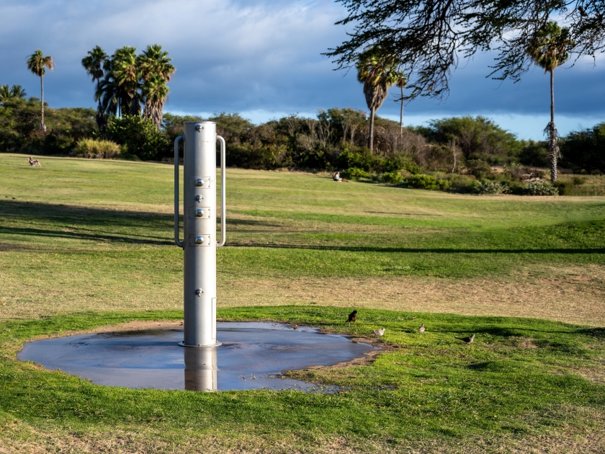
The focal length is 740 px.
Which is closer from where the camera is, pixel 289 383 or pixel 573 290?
pixel 289 383

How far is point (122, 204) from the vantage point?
116ft

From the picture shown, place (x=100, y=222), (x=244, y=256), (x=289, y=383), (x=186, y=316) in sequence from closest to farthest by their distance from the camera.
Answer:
1. (x=289, y=383)
2. (x=186, y=316)
3. (x=244, y=256)
4. (x=100, y=222)

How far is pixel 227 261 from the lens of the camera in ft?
71.0

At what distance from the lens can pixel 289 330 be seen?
10172 mm

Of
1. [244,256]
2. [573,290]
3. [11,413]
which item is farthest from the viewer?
[244,256]

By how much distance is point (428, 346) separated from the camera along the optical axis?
930cm

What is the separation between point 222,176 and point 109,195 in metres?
31.6

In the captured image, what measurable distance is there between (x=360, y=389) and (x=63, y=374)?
9.48 ft

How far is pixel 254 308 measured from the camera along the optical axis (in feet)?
42.6

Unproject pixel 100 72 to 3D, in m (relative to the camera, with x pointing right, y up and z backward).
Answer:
(-20.73, 15.85, -75.44)

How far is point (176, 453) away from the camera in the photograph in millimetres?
4922

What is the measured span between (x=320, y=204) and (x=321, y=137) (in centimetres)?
3176

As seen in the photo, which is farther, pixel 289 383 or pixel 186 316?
pixel 186 316

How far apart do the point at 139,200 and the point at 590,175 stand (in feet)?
142

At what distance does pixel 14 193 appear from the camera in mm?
36656

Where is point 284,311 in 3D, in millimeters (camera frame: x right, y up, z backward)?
(-306, -1411, -12258)

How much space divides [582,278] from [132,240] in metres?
14.5

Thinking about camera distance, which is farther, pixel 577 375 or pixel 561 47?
pixel 561 47

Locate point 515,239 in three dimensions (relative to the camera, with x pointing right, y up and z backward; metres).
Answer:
(8.00, -0.47, -27.62)

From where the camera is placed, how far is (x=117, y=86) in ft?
232

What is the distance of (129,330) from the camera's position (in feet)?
32.7

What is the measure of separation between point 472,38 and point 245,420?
10.7 meters
